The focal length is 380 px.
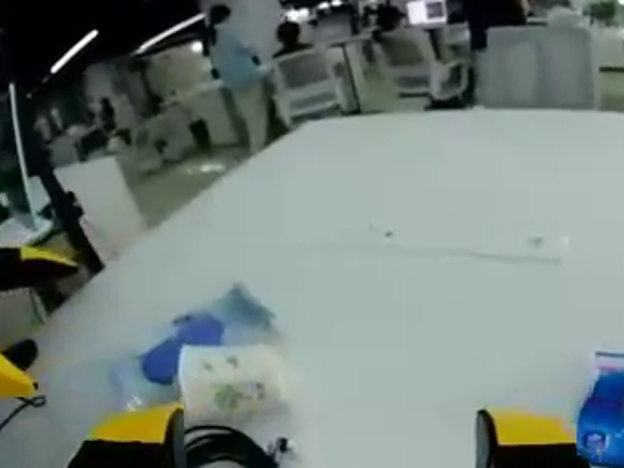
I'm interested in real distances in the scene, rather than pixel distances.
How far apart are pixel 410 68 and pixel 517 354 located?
2.76 meters

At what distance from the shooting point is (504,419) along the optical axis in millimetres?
87

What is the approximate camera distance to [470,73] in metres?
2.57

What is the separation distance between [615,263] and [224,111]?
174.34 inches

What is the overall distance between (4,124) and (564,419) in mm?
852

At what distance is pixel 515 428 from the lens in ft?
0.27

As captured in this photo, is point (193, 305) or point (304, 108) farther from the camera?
point (304, 108)

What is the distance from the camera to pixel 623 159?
505 millimetres

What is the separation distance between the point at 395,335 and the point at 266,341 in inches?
5.41

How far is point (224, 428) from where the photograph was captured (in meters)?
0.29

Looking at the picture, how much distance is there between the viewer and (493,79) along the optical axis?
52.76 inches

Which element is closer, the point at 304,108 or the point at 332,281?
the point at 332,281

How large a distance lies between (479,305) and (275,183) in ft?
1.76

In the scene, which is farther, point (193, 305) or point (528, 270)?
point (193, 305)

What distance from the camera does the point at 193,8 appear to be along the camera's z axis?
4.83 m

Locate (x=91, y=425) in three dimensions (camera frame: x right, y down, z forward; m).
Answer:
(-0.250, 0.214, 0.343)

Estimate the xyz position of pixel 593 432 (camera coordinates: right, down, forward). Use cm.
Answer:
(20.4, 14.4, 19.6)

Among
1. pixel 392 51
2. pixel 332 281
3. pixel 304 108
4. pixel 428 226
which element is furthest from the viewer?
pixel 304 108

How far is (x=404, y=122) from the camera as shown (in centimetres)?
93.1

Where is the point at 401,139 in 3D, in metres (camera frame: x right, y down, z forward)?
(0.199, -0.213, 0.830)

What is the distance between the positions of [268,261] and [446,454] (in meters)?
0.36

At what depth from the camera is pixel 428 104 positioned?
2.70 meters

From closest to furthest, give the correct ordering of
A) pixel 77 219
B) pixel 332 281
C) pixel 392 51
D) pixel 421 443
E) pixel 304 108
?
pixel 421 443, pixel 332 281, pixel 77 219, pixel 392 51, pixel 304 108
